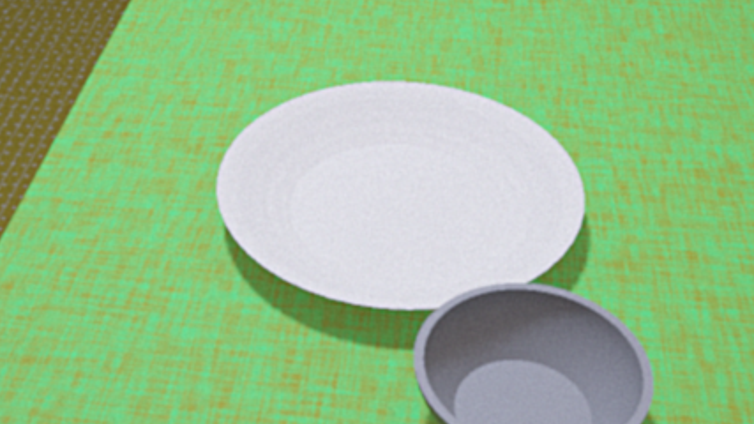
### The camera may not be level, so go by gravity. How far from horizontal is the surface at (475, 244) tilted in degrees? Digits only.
0

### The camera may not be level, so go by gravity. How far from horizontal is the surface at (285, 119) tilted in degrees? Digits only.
27

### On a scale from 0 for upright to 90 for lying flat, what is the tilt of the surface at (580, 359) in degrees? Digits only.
34

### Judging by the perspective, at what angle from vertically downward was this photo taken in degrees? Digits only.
51

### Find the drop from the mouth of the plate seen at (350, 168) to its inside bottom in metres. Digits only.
0.02

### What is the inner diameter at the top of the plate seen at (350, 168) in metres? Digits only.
0.23

